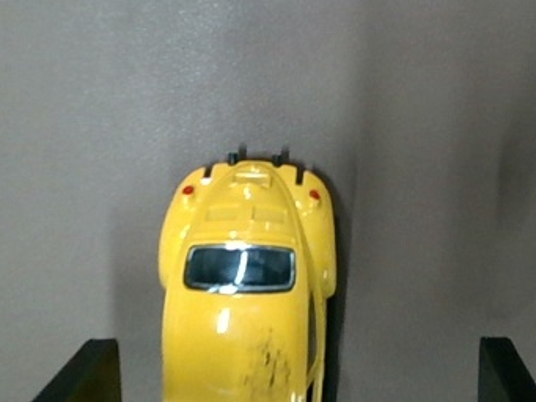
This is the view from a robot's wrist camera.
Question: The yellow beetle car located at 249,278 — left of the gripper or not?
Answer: yes

